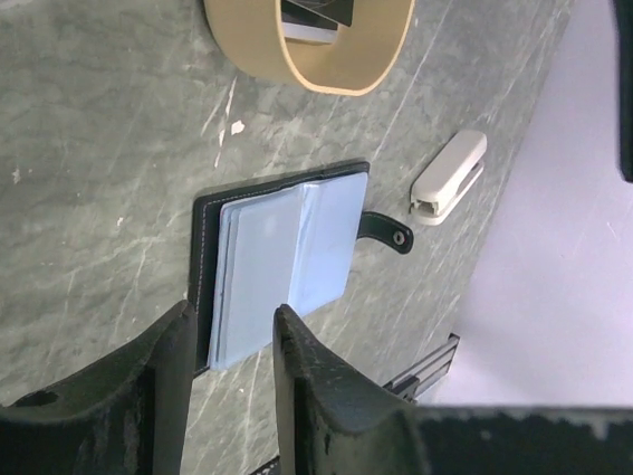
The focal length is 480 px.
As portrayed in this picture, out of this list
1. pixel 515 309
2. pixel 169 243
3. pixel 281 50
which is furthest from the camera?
pixel 515 309

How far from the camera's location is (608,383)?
2.387 ft

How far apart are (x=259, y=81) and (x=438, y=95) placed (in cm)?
22.6

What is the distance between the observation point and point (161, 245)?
212 mm

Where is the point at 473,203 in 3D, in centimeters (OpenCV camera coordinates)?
(19.1, -4.1, 62.3)

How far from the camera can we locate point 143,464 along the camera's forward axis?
76mm

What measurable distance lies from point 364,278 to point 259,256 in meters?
0.178

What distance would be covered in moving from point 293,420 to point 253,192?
0.175 meters

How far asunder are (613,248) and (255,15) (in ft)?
2.306

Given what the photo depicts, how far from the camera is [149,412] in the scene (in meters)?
0.081

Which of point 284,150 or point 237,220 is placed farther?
point 284,150

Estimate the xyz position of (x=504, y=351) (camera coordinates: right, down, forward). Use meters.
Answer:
(0.294, 0.181, 0.801)

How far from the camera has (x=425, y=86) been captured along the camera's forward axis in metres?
0.388

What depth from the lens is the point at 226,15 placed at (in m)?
0.180

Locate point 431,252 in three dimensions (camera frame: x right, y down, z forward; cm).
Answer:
(12.4, 1.6, 54.9)

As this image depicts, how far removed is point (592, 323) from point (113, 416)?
2.618 feet

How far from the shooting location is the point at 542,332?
2.531 ft

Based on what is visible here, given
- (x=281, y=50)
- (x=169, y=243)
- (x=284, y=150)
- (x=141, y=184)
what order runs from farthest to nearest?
(x=284, y=150), (x=169, y=243), (x=141, y=184), (x=281, y=50)

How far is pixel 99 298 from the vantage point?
0.192 meters

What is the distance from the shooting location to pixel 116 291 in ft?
0.653

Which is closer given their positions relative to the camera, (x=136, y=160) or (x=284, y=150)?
(x=136, y=160)

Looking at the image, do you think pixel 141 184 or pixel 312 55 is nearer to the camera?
pixel 141 184

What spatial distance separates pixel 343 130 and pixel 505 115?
1.189 ft
